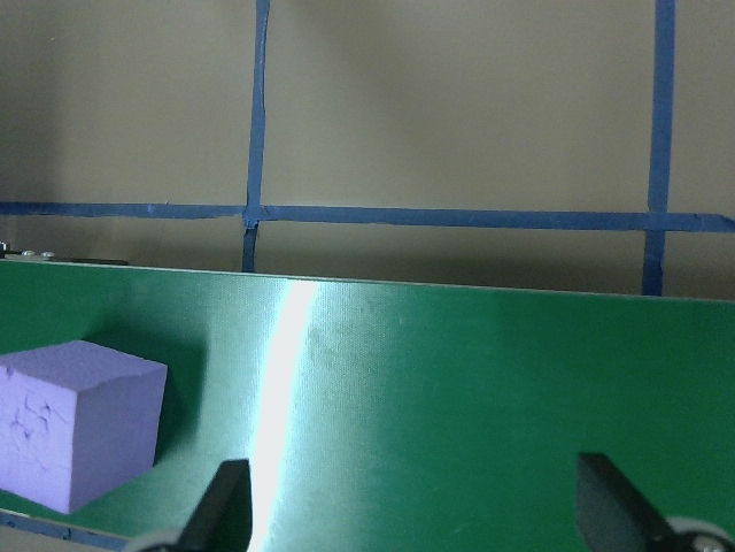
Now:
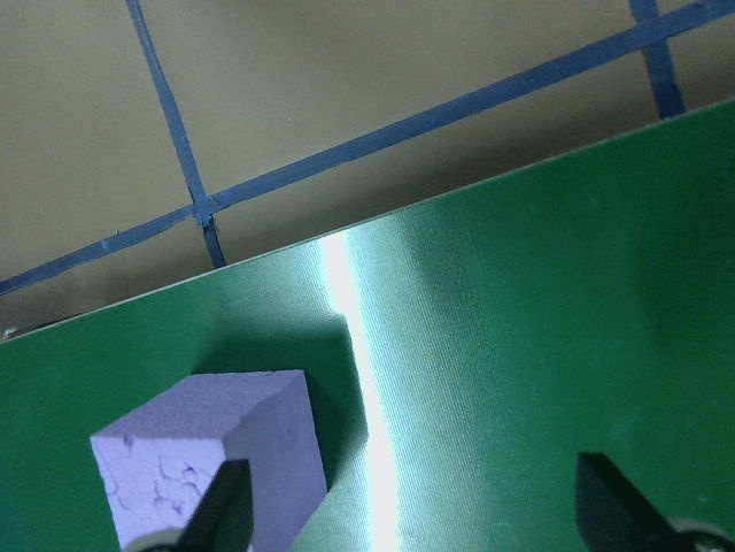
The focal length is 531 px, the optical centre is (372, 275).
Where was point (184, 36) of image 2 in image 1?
[294, 71]
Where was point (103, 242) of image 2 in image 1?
[150, 206]
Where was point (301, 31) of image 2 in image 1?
[392, 109]
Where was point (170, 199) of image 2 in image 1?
[227, 194]
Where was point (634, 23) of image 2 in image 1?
[646, 210]
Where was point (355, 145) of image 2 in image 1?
[402, 214]
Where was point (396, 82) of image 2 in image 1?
[453, 179]
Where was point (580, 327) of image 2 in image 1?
[538, 424]
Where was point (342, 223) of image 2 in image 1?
[367, 271]
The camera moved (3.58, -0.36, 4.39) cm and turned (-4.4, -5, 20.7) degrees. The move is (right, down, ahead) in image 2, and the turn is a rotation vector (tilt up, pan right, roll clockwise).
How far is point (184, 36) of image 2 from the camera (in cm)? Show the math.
Match in image 1: (294, 71)
Lens distortion: small
Without the rotation = (294, 71) rotated by (4.4, 5, -20.7) degrees = (263, 61)
Parallax in x = 263 - 184 = 79 px
Pixels from centre = 263 - 372 = -109 px
Depth = (focal length × move right - pixels from centre × move ahead) / parallax = (531 × 3.58 - (-109) × 4.39) / 79 = (1900.98 - (-478.51)) / 79 = 2379.49 / 79 = 30.1 cm
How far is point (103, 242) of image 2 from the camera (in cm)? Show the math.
Match in image 1: (150, 206)
Lens distortion: small
Without the rotation = (150, 206) rotated by (4.4, 5, -20.7) degrees = (184, 241)
Parallax in x = 184 - 103 = 81 px
Pixels from centre = 184 - 372 = -188 px
Depth = (focal length × move right - pixels from centre × move ahead) / parallax = (531 × 3.58 - (-188) × 4.39) / 81 = (1900.98 - (-825.32)) / 81 = 2726.3 / 81 = 33.7 cm
